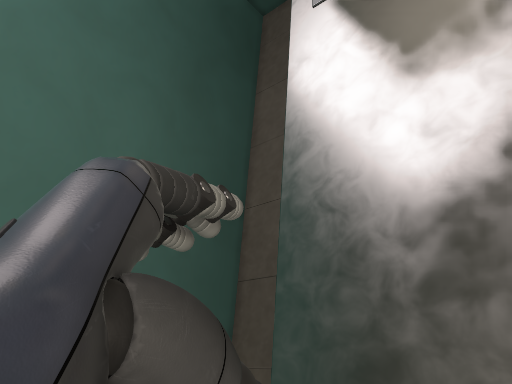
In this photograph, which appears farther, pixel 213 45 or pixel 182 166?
pixel 213 45

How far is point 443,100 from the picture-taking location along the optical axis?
66.2 cm

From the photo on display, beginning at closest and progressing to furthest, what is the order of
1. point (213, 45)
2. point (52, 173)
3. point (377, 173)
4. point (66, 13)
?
1. point (377, 173)
2. point (52, 173)
3. point (66, 13)
4. point (213, 45)

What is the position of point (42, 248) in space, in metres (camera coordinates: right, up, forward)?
(-0.045, -0.012, 0.088)

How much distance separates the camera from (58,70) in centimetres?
164.3

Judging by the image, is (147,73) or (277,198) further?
(277,198)

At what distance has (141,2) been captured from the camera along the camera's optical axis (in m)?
2.08

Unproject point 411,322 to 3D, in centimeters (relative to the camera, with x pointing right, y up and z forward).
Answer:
(21.0, -17.6, 56.3)

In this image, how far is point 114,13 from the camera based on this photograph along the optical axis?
1931 millimetres

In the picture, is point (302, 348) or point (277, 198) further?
point (277, 198)

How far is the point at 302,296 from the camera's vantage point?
2.290 feet

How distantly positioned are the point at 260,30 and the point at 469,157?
2.53m

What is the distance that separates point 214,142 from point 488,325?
1.85 metres

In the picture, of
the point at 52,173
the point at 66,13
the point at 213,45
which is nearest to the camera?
the point at 52,173

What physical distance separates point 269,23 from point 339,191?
95.14 inches

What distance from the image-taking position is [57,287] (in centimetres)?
8.1

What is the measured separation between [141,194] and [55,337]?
5.6cm

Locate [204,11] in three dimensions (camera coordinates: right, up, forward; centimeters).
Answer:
(-30.3, 106.0, 245.0)

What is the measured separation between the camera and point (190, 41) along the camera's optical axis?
2288 mm

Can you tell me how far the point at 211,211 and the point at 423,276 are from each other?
0.47 m

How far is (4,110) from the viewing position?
144.9 cm

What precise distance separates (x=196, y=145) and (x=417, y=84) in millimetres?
1528

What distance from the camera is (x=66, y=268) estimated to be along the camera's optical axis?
3.37 inches
